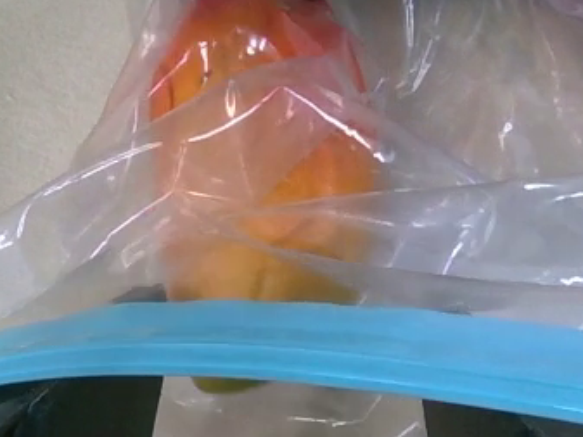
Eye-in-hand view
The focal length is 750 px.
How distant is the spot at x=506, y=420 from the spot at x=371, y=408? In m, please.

Best guess: 0.107 m.

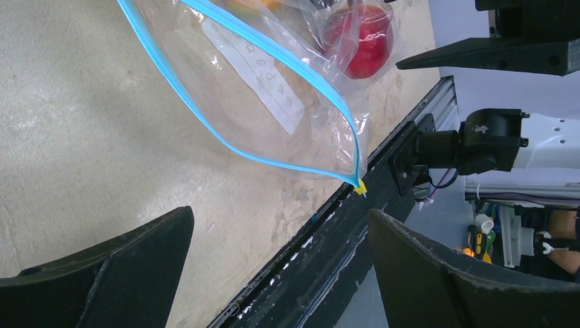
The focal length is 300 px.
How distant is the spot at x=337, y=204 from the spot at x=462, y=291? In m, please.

Best guess: 0.286 m.

